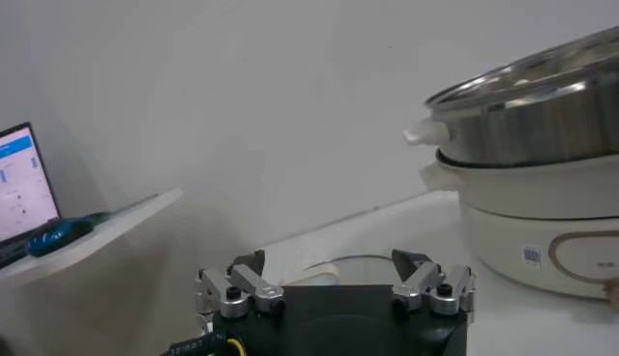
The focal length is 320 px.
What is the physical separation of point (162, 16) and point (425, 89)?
0.585 metres

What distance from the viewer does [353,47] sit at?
0.661 meters

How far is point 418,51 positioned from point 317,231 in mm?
443

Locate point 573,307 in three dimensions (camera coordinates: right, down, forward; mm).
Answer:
(251, 121, 303)

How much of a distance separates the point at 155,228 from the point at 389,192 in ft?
1.946

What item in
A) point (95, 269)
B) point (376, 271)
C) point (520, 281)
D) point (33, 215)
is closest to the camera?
point (520, 281)

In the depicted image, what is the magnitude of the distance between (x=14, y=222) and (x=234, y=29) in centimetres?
65.5

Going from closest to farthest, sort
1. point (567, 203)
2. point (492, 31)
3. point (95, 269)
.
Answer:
1. point (567, 203)
2. point (492, 31)
3. point (95, 269)

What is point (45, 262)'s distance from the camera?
0.374 m

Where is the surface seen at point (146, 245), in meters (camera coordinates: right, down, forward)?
(-0.435, 0.168, 0.827)

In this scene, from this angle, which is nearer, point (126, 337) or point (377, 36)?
point (377, 36)

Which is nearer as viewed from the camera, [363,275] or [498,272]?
[498,272]

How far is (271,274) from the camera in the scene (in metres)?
0.614

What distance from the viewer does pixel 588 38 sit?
42.7 cm

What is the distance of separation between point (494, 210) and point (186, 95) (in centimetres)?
65.4

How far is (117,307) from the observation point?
889 millimetres

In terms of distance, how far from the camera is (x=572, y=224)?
0.282 m

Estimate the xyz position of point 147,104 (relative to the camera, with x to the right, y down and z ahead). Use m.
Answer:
(-0.383, -0.176, 0.733)

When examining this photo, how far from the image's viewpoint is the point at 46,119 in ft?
2.519

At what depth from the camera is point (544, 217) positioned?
298 millimetres

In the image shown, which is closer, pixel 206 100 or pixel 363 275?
pixel 363 275

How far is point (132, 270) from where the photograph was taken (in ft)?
2.794

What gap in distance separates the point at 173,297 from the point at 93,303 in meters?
0.250
